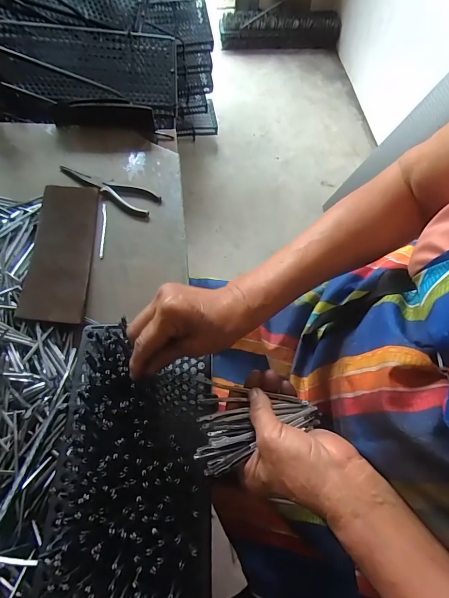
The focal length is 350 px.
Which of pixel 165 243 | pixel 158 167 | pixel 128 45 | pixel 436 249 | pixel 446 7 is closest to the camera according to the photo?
pixel 436 249

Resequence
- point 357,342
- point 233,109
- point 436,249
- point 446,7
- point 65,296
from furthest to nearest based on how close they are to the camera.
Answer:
point 233,109, point 446,7, point 65,296, point 357,342, point 436,249

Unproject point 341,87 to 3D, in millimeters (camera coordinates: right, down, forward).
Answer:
(553, -998, 1635)

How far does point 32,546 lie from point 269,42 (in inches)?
82.83

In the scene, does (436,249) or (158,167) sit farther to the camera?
(158,167)

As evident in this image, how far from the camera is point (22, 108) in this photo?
0.669 meters

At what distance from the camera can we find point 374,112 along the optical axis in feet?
5.488

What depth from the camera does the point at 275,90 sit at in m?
1.607

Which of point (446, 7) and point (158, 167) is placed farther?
point (446, 7)

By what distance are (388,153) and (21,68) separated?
1.004 meters

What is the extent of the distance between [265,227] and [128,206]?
758 millimetres

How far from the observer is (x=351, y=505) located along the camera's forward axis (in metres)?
0.240

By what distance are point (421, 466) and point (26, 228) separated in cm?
58.4

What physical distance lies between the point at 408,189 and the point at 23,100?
0.691m

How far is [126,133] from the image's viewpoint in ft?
2.183

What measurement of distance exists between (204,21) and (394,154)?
73.1 centimetres

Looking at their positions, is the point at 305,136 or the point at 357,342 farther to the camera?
the point at 305,136

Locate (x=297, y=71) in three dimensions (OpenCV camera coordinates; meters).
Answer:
(0.354, -1.102, 1.679)

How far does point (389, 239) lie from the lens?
34.3 centimetres

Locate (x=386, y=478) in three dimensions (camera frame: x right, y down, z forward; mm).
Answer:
(123, 137, 263)

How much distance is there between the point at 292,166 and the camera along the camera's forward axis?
1.389m

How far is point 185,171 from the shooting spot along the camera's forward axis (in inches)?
51.35

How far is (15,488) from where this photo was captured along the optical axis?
269 mm
